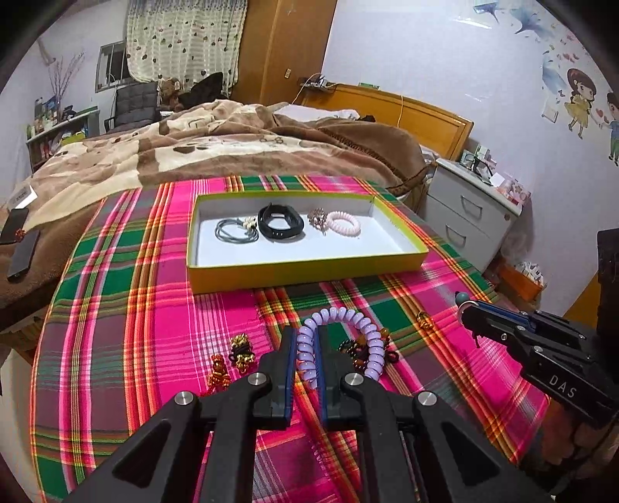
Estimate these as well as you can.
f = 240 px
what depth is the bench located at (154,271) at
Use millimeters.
217 mm
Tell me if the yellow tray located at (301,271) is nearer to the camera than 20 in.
Yes
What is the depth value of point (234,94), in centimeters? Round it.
192 cm
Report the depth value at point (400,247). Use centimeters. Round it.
33 cm
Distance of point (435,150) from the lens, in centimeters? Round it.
106 cm
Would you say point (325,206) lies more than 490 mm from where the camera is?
No
